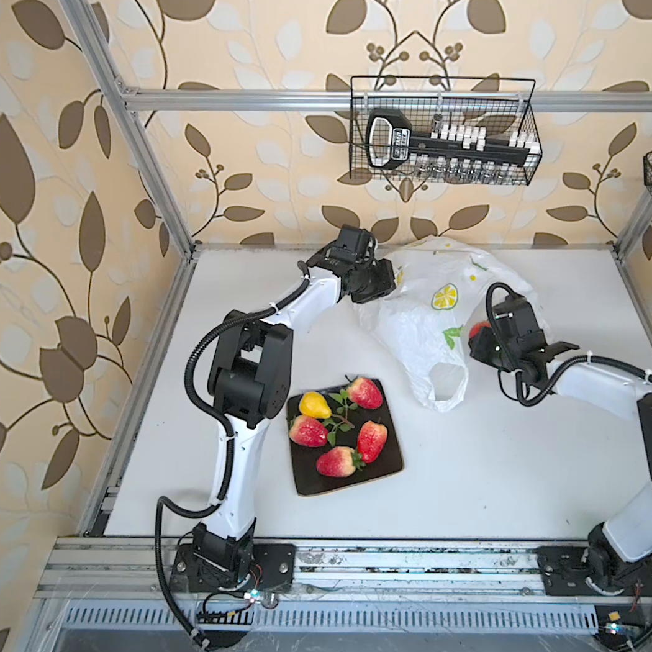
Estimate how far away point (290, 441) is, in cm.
87.4
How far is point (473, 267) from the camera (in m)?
0.973
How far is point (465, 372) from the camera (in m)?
0.849
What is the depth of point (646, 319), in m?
1.140
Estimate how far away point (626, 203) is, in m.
1.159
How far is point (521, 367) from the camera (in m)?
0.702
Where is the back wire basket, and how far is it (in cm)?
(408, 139), 85.2 cm
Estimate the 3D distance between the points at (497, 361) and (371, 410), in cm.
27.3
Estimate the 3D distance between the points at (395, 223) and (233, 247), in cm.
44.3
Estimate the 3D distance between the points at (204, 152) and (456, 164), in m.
0.581
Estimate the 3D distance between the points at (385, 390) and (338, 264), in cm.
32.6
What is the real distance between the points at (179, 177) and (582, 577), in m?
1.160
